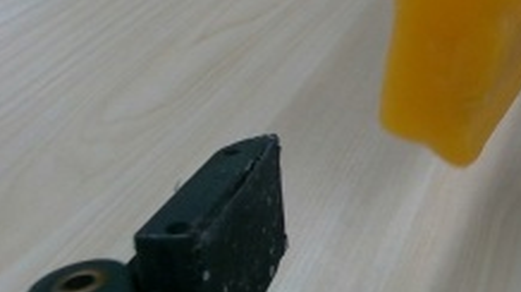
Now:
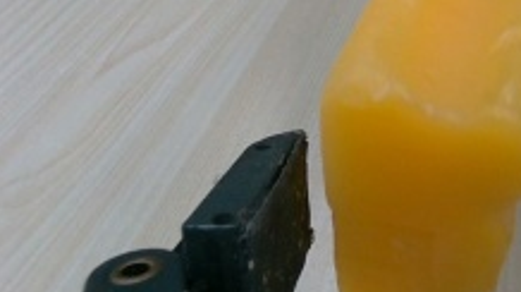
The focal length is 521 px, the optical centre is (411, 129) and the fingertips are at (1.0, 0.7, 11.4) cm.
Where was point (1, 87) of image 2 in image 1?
[112, 39]
